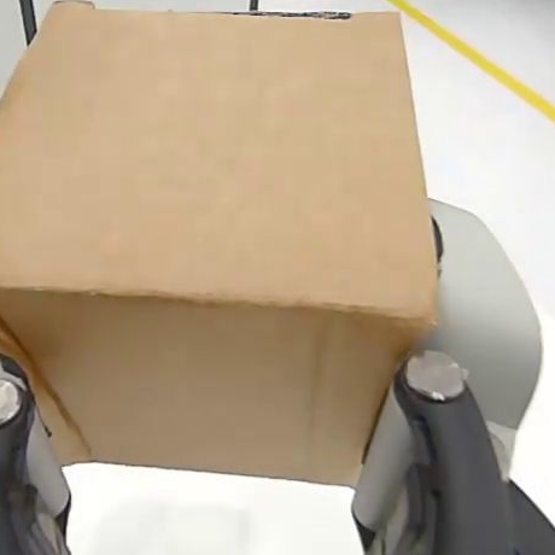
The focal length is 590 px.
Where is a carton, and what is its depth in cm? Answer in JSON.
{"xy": [187, 165], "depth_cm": 9.9}
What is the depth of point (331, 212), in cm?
9.3
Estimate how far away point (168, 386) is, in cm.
10.5
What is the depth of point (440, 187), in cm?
183.7
